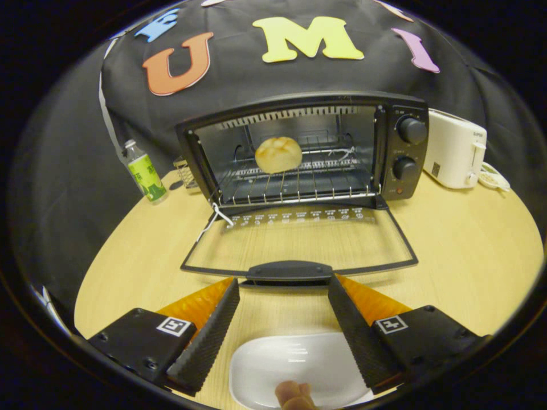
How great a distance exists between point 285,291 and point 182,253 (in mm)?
180

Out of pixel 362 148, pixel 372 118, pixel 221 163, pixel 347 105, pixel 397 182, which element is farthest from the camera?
pixel 221 163

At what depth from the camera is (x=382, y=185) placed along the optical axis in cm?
22.7

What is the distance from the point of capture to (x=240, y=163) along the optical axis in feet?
1.220

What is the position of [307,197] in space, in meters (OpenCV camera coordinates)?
(0.048, -0.012, 0.264)

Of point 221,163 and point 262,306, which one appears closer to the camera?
point 262,306

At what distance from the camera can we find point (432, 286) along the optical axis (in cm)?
13.3

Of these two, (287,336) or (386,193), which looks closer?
(287,336)

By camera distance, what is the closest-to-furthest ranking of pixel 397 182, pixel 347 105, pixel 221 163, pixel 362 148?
pixel 347 105, pixel 397 182, pixel 362 148, pixel 221 163

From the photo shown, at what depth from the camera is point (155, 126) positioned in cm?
54.2

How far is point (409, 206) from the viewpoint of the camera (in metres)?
0.247

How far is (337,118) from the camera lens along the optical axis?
0.353 m

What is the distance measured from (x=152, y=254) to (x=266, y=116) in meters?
0.312

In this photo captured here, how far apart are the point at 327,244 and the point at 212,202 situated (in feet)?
0.609

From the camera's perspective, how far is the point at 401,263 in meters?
0.139

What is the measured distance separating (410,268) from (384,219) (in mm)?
97

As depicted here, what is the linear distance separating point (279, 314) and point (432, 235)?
236 mm

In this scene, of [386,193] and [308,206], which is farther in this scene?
[308,206]

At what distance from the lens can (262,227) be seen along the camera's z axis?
28.1 cm

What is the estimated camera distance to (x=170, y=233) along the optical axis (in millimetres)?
317

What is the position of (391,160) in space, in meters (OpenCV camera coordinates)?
(0.149, -0.068, 0.199)

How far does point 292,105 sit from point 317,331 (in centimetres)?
26.9

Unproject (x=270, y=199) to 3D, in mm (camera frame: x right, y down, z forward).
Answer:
(-4, -9, 276)
